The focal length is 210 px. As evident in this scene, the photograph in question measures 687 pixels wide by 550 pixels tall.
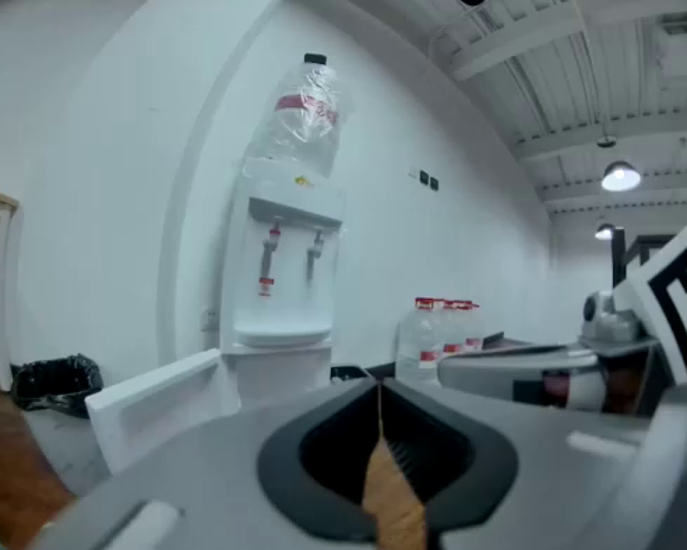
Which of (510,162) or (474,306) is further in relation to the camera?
(510,162)

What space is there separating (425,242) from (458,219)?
1.620 ft

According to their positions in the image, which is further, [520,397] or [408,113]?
[408,113]

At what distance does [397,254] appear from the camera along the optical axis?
1176 mm

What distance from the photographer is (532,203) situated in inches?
108.79

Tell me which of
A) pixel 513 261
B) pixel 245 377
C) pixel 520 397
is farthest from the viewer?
pixel 513 261

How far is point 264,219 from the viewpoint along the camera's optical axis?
1.522ft

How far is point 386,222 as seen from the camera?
1137mm

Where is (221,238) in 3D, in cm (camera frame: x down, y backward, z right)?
(-14.0, -74.6, -46.8)

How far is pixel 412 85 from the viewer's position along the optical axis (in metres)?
1.268

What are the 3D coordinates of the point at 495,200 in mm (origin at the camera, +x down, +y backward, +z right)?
(-828, -1887, 1643)

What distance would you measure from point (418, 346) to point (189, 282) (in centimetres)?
105.4

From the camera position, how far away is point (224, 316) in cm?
40.5

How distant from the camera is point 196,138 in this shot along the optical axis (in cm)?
54.6

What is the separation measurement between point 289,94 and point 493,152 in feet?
8.563

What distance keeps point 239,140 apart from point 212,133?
0.372ft

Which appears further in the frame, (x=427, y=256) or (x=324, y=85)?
(x=427, y=256)

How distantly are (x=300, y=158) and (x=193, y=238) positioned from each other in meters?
0.503

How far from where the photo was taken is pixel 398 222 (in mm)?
1182

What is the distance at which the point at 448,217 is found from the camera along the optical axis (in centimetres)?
143.9

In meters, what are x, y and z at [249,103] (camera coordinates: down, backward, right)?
(-0.755, -0.748, -0.434)

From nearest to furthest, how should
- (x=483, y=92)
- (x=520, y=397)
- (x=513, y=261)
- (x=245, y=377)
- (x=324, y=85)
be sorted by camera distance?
(x=520, y=397) → (x=245, y=377) → (x=324, y=85) → (x=483, y=92) → (x=513, y=261)

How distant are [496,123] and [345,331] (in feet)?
10.089
